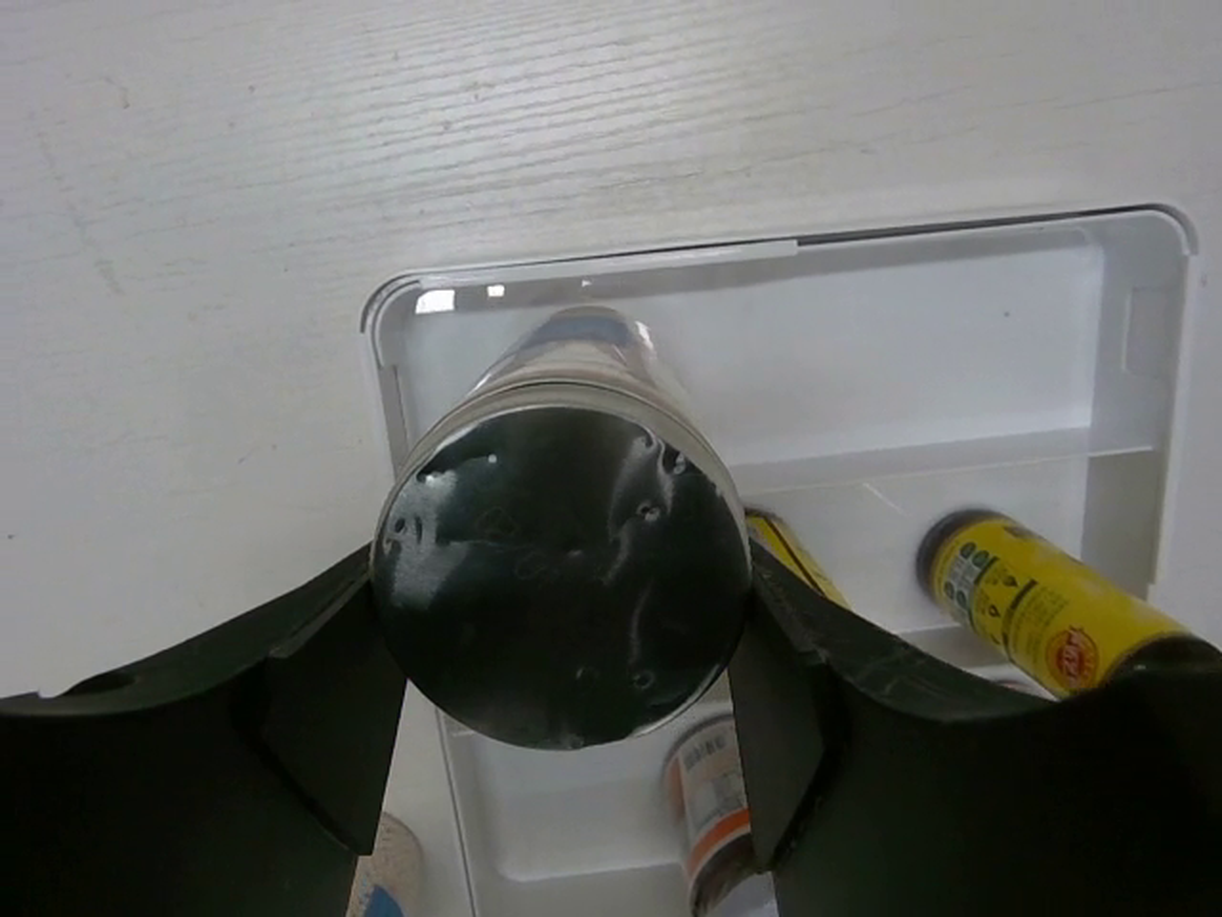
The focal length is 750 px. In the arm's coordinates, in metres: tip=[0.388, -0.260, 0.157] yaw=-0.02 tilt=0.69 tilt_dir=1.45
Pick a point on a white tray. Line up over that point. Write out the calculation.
White tray: pixel (884, 383)
Where the gripper would land: (569, 550)
Error right in the image ≈ 0.124 m
Error up in the image ≈ 0.020 m
Image right, in the arm's axes = (cos(yaw), sin(yaw)) = (cos(-0.02), sin(-0.02)) = (1.000, -0.020)
Image up, in the arm's axes = (-sin(yaw), cos(yaw)) = (0.020, 1.000)
Move = error right × image right + error up × image up = 0.124 × (1.000, -0.020) + 0.020 × (0.020, 1.000) = (0.124, 0.018) m
Goal = tip + move = (0.388, -0.260) + (0.124, 0.018) = (0.512, -0.242) m
Length of the move = √(0.124² + 0.018²) = 0.125 m
Lined up to begin with (within 0.02 m)? 0.125 ≥ 0.02, so no
